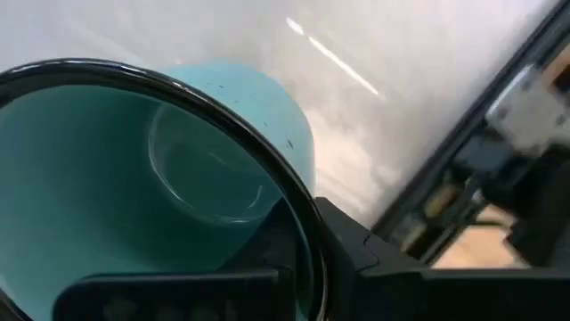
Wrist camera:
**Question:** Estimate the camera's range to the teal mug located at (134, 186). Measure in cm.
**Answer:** Roughly 15.5 cm

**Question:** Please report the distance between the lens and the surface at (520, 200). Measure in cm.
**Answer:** Roughly 20.7 cm

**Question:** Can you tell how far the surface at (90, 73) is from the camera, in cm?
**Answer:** Roughly 7.4 cm

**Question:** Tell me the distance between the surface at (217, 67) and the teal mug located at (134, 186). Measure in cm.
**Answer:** Roughly 12.3 cm

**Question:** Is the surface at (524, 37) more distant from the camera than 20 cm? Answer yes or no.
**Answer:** Yes

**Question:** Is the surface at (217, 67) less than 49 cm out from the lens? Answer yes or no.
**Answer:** Yes

